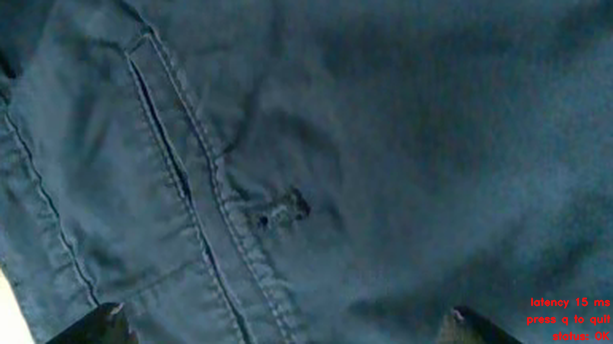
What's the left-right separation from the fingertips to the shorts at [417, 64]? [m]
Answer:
right by 0.036
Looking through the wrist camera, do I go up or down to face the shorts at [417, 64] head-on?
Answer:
up
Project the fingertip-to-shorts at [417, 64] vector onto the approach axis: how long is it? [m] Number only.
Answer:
0.064
